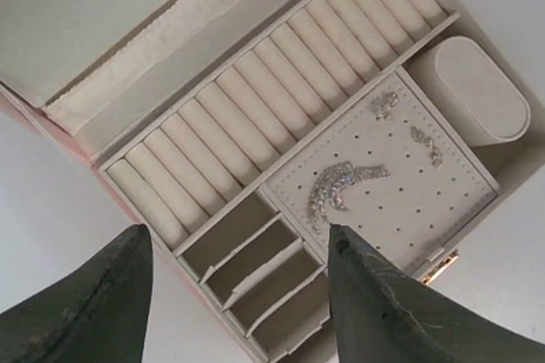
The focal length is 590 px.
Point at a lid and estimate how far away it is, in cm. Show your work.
Position in the image: (478, 84)
Edge pixels: (443, 43), (520, 134)
Span in the image = √((520 - 443)² + (134 - 43)²) = 119 px
True span ≈ 7.0 cm
Depth = focal length · true span / span in the image = 590 · 7.0 / 119 = 34.7 cm
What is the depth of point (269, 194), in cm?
33.8
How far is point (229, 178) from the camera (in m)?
0.341
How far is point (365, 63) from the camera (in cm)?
35.3
